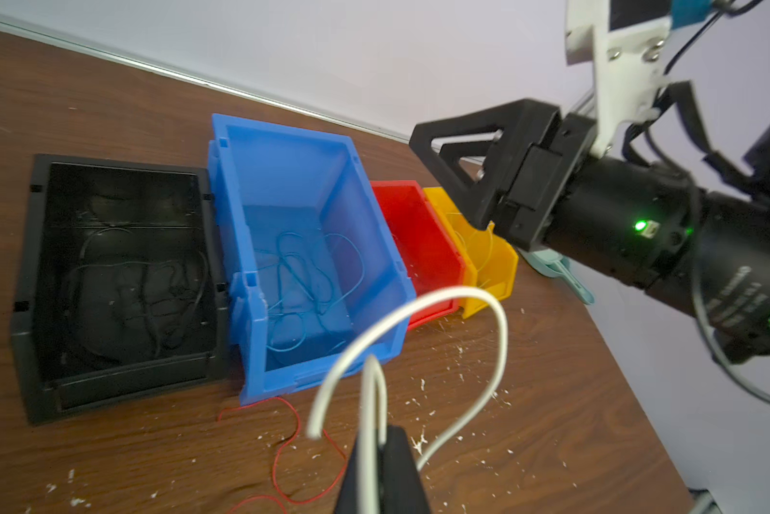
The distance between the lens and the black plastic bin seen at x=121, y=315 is 28.6 cm.
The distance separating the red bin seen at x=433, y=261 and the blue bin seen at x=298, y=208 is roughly 20.2 cm.
